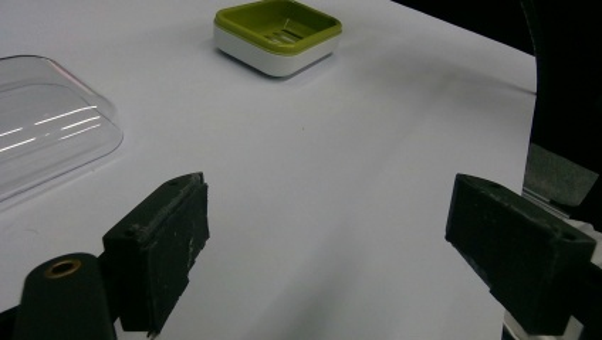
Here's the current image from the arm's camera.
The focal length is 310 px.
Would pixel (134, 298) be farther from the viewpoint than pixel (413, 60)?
no
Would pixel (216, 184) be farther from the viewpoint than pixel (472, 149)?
no
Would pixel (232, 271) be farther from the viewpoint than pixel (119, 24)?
no
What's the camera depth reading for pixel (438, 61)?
Close to 44.0 cm.
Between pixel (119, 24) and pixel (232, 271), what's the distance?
It's about 29.7 cm.
